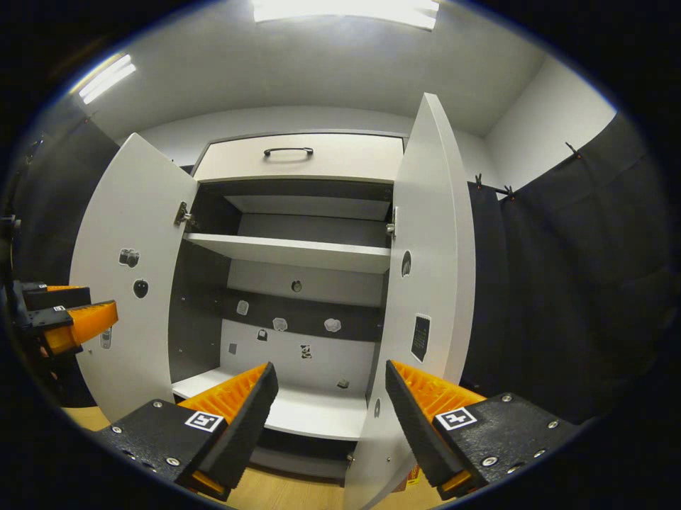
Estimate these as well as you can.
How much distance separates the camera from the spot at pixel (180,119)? around 66.8 in
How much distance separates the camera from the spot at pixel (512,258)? around 33.6 in
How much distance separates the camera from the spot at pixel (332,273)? around 29.6 in
